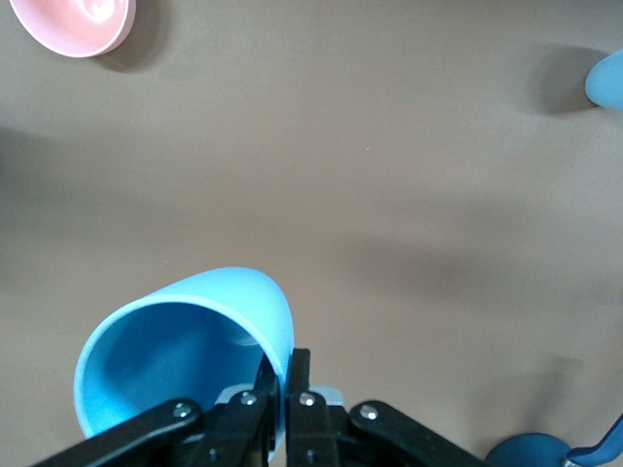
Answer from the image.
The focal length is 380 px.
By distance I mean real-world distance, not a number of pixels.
How far apart, point to point, are point (415,377) and point (88,53)?
Answer:
63.0 centimetres
How far from the camera would you say point (276,352) is?
Answer:
13.5 centimetres
How far is point (276,352) located from point (33,23)?
Answer:
50.5 centimetres
Check: point (19,268) nearer than 80 centimetres to camera? Return a boolean.
Answer:
true
How far away does point (292,120) sit from the point where this was shot?
Answer:
48.7 centimetres
Say the depth of point (33,23).
Answer:
42.4 centimetres
Which is the far one, point (415,377) or point (88,53)?
Answer:
point (415,377)
Please give distance of point (19,268) from point (292,120).
Answer:
48.4 centimetres
